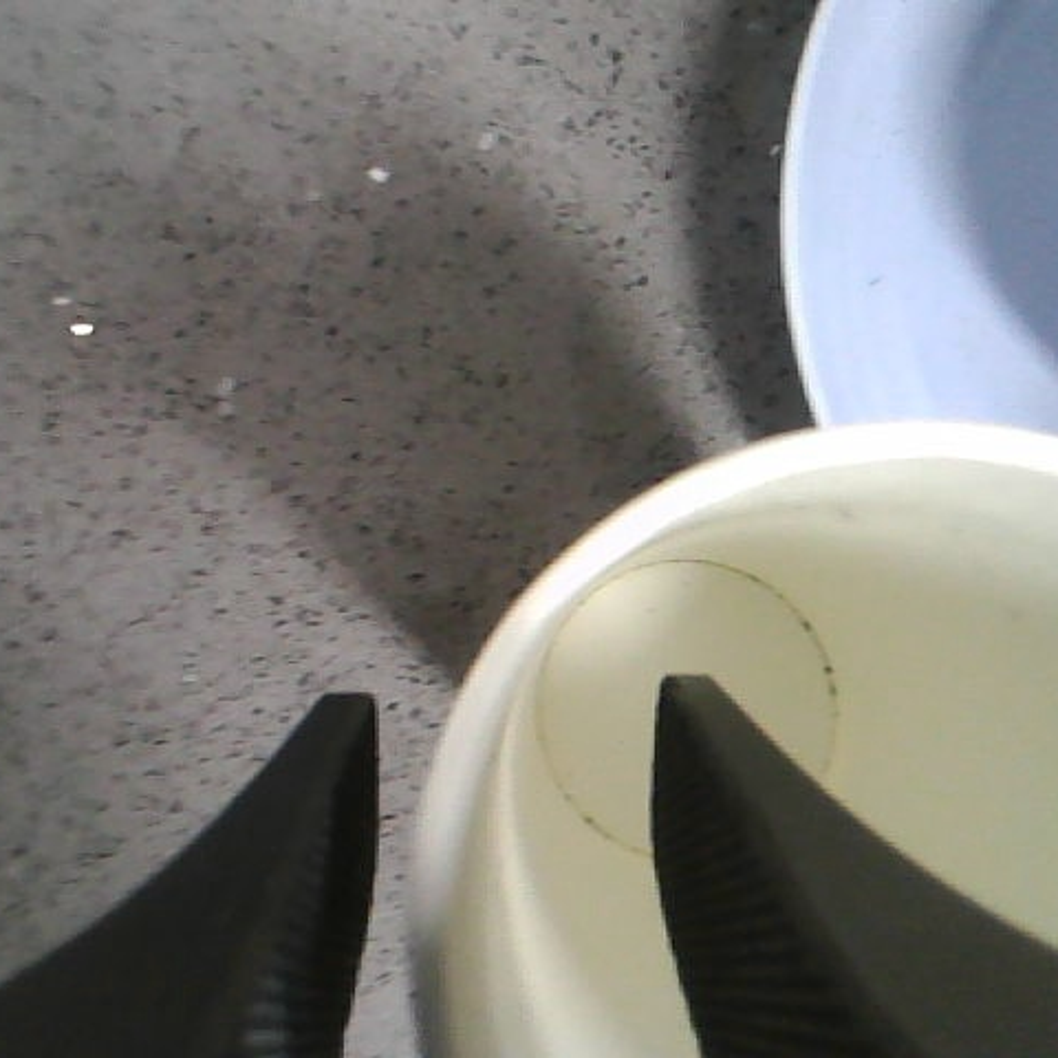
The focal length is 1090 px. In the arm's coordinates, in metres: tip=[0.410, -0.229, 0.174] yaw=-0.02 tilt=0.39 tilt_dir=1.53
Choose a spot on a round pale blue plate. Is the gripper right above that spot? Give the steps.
Round pale blue plate: pixel (979, 144)
Spot straight below the gripper: (512, 752)
Error right in the image ≈ 0.090 m
Error up in the image ≈ 0.097 m
Image right, in the arm's axes = (cos(yaw), sin(yaw)) = (cos(-0.02), sin(-0.02)) = (1.000, -0.020)
Image up, in the arm's axes = (-sin(yaw), cos(yaw)) = (0.020, 1.000)
Move = error right · image right + error up · image up = 0.090 · (1.000, -0.020) + 0.097 · (0.020, 1.000) = (0.092, 0.095) m
New position = tip + move = (0.410, -0.229) + (0.092, 0.095) = (0.502, -0.134) m
Length of the move = √(0.092² + 0.095²) = 0.132 m
Lined up (within 0.02 m)? 0.132 ≥ 0.02, so no
